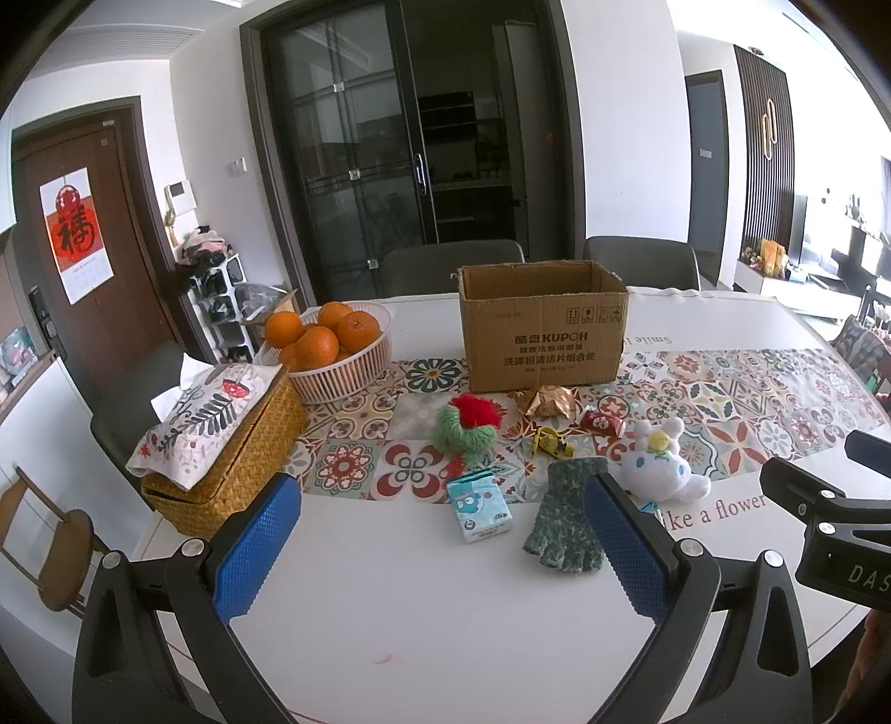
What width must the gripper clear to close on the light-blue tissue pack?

5.1 cm

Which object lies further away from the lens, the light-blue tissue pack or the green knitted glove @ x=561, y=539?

the light-blue tissue pack

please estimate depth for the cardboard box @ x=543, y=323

43.8 cm

